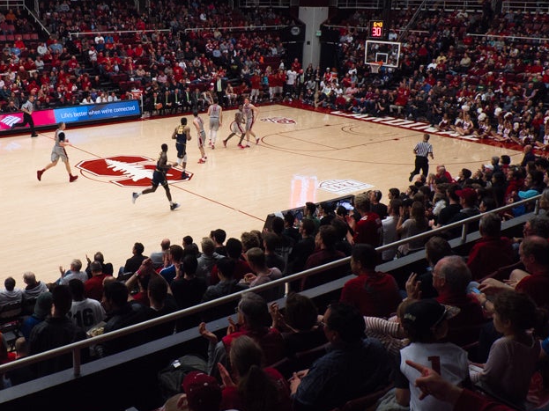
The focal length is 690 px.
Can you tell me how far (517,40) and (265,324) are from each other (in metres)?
28.6

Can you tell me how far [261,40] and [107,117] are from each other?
41.7ft

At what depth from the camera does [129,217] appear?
1411 centimetres

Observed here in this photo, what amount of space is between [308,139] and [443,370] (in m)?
20.4

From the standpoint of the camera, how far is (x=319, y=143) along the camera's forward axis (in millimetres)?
22944

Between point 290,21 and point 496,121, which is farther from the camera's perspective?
point 290,21

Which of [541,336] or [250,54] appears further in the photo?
[250,54]

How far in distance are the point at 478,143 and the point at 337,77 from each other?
413 inches

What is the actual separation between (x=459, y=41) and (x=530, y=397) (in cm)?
2978

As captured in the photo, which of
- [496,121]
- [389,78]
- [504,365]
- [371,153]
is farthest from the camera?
[389,78]

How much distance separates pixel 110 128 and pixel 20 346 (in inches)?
796

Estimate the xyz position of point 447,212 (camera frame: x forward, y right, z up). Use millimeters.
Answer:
(9182, 2079, -73)

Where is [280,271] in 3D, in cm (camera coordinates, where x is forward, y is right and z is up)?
(742, 3, -69)

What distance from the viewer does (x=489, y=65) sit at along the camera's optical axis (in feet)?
96.0

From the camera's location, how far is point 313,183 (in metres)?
17.6

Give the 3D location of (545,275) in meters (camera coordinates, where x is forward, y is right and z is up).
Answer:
(5.13, 1.78, -0.46)

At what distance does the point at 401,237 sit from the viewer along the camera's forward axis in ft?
28.8

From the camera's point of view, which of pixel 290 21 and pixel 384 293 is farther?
pixel 290 21

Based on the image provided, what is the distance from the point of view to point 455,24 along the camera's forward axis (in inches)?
1306

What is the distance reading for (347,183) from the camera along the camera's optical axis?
58.3 feet

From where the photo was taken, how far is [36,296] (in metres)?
8.16

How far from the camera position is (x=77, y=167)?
18.5 metres

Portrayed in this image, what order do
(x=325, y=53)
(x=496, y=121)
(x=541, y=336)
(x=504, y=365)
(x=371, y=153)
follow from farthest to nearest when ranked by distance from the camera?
(x=325, y=53)
(x=496, y=121)
(x=371, y=153)
(x=541, y=336)
(x=504, y=365)
